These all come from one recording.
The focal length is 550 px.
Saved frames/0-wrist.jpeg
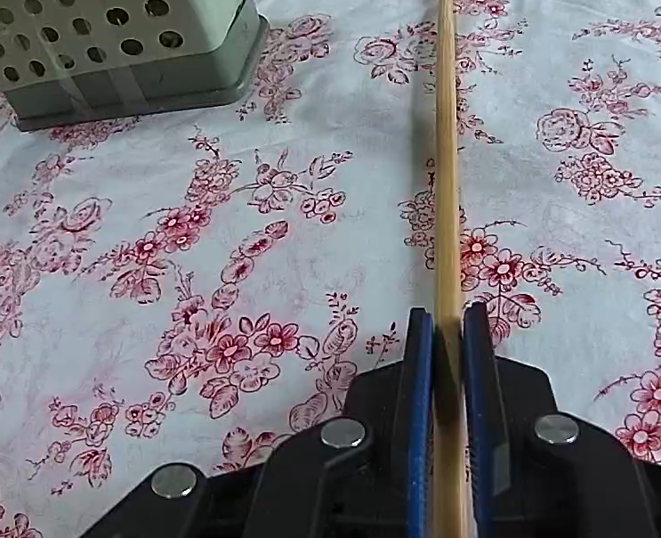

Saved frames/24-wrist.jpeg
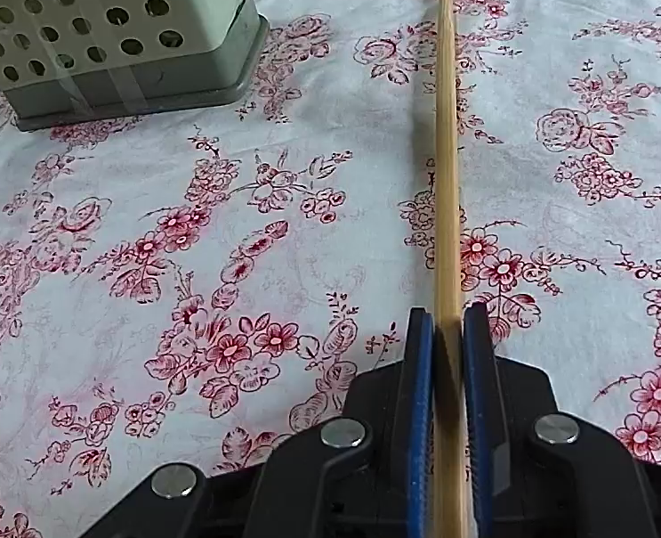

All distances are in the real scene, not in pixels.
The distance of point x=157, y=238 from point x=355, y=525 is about 12 centimetres.
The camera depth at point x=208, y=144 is 19 centimetres.
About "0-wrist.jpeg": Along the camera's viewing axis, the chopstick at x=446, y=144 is 16 centimetres out.
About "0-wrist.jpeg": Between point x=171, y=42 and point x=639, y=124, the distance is 16 centimetres.
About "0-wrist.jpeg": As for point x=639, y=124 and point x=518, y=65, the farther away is point x=518, y=65.
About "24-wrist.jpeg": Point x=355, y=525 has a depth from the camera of 7 centimetres.
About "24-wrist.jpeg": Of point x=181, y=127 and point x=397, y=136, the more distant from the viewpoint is point x=181, y=127.
